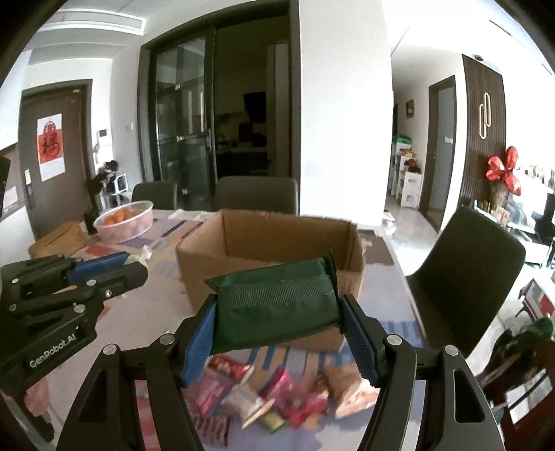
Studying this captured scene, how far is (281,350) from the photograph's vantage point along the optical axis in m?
0.28

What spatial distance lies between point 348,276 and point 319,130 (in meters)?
1.27

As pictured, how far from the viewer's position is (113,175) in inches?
63.93

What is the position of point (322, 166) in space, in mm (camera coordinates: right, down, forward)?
(276, -476, 1333)

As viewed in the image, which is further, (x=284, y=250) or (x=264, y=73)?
(x=264, y=73)

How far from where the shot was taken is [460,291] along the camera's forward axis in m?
0.48

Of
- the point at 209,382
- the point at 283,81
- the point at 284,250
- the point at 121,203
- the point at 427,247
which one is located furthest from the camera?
the point at 427,247

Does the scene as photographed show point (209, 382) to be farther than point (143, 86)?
No

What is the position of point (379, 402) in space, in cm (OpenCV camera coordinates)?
(3.0, 5.0, 4.5)

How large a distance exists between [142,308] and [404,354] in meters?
0.43

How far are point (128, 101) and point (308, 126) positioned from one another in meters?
1.82

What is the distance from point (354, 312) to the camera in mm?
94

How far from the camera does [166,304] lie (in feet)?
1.17

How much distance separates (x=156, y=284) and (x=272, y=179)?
23.83 inches

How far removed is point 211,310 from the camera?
96 mm

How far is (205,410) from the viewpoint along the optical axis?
0.594 feet

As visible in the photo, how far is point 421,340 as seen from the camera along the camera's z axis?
266mm

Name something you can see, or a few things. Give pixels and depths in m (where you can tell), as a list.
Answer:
- wooden tissue box [59, 239]
- dark green snack packet [278, 305]: 0.105 m
